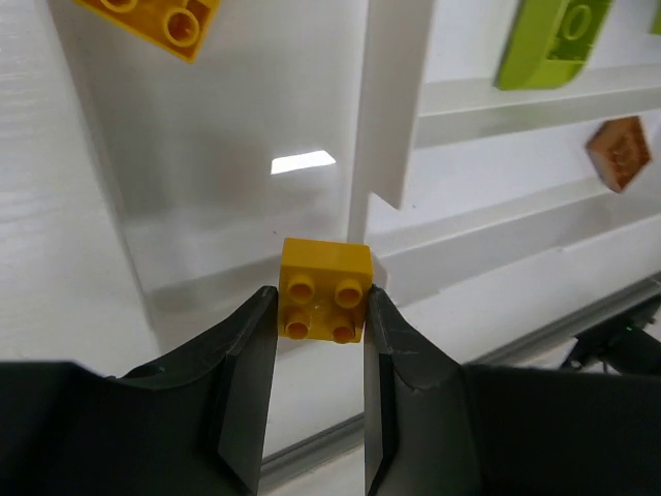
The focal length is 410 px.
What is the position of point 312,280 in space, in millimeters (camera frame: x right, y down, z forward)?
(-6, 10, 136)

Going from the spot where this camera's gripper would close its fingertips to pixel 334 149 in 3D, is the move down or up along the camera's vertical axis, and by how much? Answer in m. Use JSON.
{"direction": "up", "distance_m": 0.061}

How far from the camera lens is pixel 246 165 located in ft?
0.534

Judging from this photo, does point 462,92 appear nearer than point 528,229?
Yes

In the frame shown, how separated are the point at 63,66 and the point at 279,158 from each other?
78mm

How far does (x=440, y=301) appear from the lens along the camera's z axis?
0.297 metres

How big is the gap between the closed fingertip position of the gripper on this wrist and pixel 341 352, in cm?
13.5

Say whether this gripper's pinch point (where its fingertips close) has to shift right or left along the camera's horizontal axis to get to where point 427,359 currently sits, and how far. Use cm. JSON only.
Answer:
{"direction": "right", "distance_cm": 2.6}

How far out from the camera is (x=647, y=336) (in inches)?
20.44

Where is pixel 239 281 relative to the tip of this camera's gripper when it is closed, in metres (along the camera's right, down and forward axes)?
(-0.038, -0.002, 0.045)

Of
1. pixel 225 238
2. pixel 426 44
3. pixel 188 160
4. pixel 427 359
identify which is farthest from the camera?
pixel 225 238

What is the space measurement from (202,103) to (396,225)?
12.0 cm

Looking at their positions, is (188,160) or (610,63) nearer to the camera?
(188,160)

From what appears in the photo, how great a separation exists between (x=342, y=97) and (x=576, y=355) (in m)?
0.501

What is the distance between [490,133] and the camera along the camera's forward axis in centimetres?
21.0

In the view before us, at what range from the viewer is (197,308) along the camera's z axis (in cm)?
19.0

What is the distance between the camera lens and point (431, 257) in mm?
235

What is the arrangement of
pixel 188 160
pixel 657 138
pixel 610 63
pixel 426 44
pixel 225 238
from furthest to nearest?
pixel 657 138, pixel 610 63, pixel 225 238, pixel 188 160, pixel 426 44

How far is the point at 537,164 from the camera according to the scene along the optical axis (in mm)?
252

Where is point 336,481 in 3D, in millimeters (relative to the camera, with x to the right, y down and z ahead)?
(5, 218, 383)

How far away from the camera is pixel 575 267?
1.239 feet

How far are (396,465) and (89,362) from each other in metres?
0.166

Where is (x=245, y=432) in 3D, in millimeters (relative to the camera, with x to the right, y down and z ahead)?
(-21, 44, 98)

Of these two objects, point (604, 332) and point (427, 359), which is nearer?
point (427, 359)

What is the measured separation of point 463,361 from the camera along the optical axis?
0.379m

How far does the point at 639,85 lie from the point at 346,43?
8.56 inches

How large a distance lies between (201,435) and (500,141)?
0.707 ft
